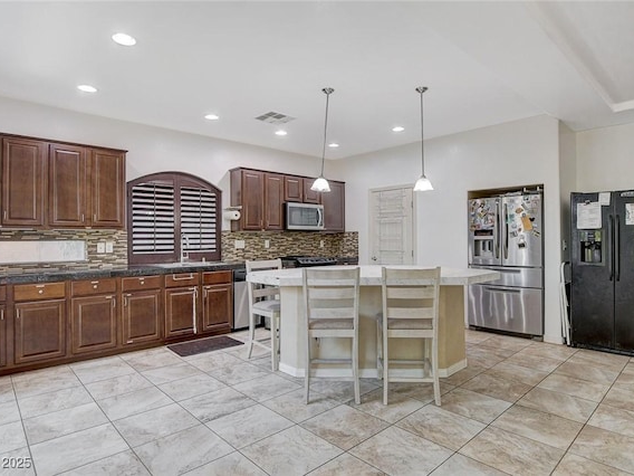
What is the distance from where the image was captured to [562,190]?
4615 mm

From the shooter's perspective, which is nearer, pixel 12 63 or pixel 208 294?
pixel 12 63

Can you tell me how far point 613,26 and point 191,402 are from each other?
4116 mm

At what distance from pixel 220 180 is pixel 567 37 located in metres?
4.37

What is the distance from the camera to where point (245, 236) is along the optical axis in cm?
602

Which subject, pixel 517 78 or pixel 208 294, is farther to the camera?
pixel 208 294

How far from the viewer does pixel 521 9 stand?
2.33 meters

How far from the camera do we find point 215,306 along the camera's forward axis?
5082 millimetres

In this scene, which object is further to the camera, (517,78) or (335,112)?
(335,112)

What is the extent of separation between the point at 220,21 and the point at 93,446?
2.85m

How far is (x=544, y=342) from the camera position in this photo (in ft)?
15.2

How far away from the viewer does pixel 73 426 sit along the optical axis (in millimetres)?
2725

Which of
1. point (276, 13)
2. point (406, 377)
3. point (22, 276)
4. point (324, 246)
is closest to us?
point (276, 13)

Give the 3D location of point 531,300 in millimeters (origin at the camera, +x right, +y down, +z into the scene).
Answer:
(2575, 741, 4699)

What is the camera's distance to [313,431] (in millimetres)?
2597

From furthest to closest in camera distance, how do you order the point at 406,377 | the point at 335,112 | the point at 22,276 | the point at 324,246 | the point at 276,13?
the point at 324,246
the point at 335,112
the point at 22,276
the point at 406,377
the point at 276,13

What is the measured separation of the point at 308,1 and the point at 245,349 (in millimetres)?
3493

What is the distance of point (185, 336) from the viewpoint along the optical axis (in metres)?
4.83

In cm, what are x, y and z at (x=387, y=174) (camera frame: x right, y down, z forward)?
(114, -101, 632)

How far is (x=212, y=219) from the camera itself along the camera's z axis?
568 centimetres

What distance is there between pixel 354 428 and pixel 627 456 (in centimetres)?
160

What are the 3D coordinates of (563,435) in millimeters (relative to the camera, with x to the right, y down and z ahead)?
(1578, 1262, 2510)

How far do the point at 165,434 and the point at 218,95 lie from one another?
10.1 ft
